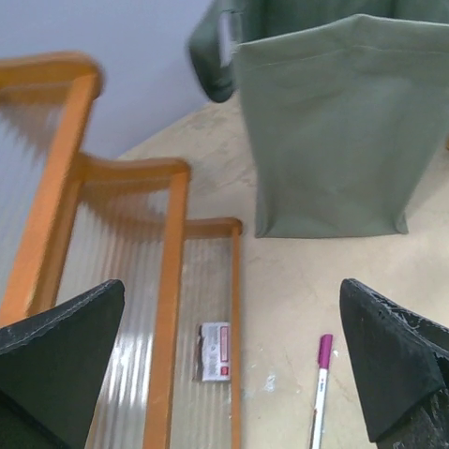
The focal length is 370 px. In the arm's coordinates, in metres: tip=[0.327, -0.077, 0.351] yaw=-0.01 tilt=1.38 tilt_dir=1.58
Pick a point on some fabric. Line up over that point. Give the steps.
Fabric: at (355, 87)
Going straight down, the gripper lands at: (281, 394)
Offset right in the picture ≈ 0.094 m
Offset up in the picture ≈ 0.222 m
Picture right, in the arm's axes = (cos(yaw), sin(yaw)) = (cos(-0.01), sin(-0.01)) = (1.000, -0.010)
Picture up, in the arm's axes = (-sin(yaw), cos(yaw)) = (0.010, 1.000)
Move = offset right × picture right + offset up × picture up = 0.094 × (1.000, -0.010) + 0.222 × (0.010, 1.000) = (0.096, 0.221) m
Target = tip + move = (0.327, -0.077) + (0.096, 0.221) = (0.423, 0.144) m
Distance to move = √(0.096² + 0.221²) = 0.241 m
Already lined up (within 0.02 m)? 0.241 ≥ 0.02, so no
